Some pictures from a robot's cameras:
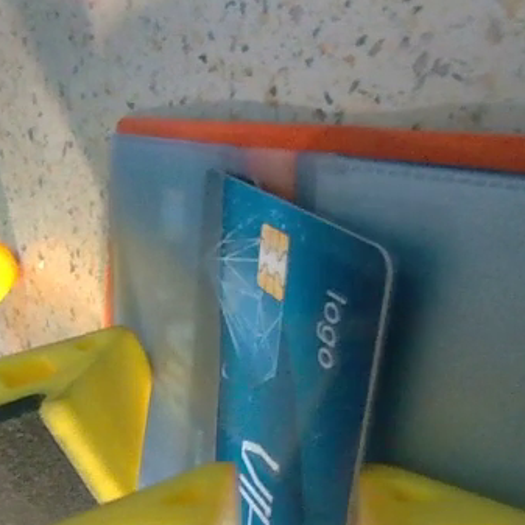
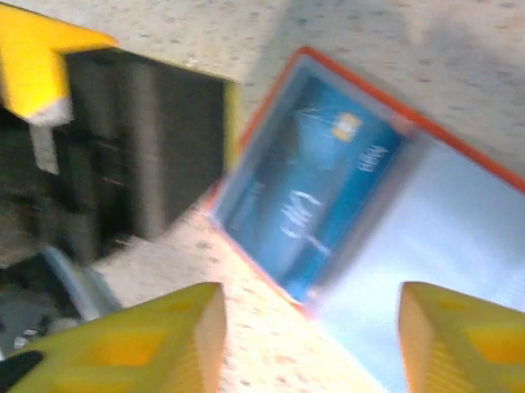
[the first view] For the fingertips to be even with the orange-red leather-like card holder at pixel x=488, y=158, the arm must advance 15 mm.
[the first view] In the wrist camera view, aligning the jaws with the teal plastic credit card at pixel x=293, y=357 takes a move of 0 mm to the left and 14 mm up.
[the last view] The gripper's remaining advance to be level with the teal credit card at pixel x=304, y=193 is 97 mm.
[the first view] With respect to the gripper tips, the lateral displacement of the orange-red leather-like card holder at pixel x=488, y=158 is 27 mm to the right.
